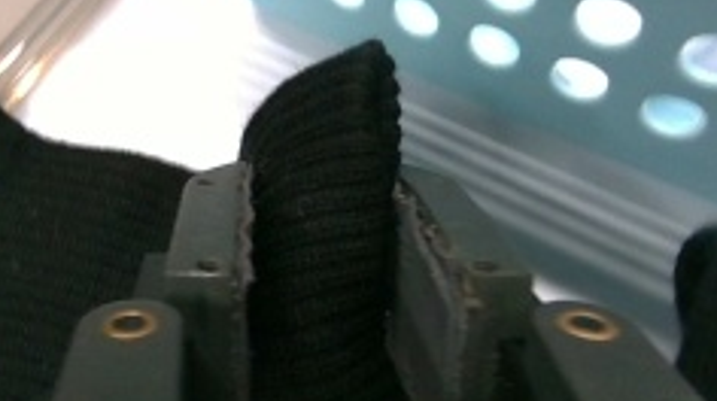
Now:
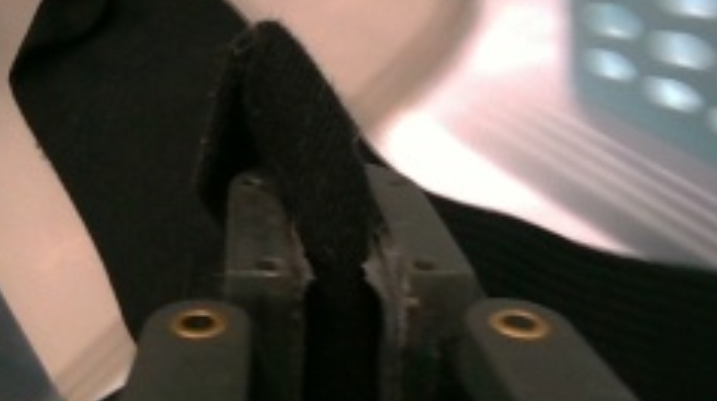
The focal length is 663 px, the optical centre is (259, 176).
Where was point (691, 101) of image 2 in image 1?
out of view
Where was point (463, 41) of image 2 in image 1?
out of view
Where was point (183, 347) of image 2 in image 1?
on the gripper
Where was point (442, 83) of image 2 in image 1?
[108, 11]
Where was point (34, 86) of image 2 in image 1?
out of view
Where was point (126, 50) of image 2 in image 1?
out of view
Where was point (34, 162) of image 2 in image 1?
out of view
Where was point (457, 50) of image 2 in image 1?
out of view
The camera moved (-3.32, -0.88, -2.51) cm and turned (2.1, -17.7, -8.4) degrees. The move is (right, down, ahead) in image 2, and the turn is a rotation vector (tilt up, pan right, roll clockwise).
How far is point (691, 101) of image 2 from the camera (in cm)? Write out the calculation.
In image 1: out of view, so can't triangulate
Depth ≈ 13.9 cm
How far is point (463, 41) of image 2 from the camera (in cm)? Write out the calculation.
In image 1: out of view, so can't triangulate
Depth ≈ 19.6 cm
